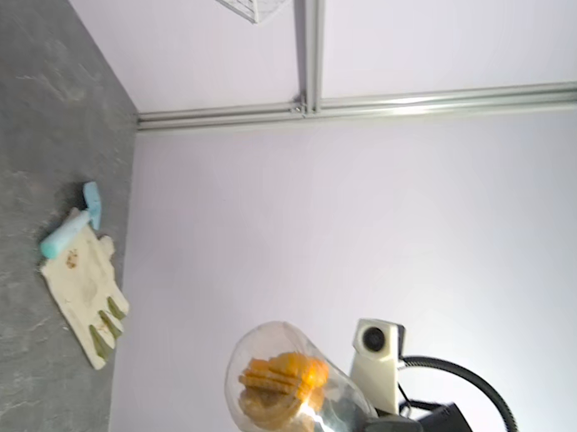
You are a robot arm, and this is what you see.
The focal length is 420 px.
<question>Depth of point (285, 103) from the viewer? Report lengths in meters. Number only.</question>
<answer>0.94</answer>
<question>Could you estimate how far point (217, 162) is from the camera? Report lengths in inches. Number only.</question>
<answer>37</answer>
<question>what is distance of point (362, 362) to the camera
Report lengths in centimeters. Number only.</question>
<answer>37</answer>
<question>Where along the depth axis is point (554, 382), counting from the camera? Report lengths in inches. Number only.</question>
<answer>32</answer>
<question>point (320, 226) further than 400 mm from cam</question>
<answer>yes</answer>
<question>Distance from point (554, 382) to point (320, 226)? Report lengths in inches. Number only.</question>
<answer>19</answer>
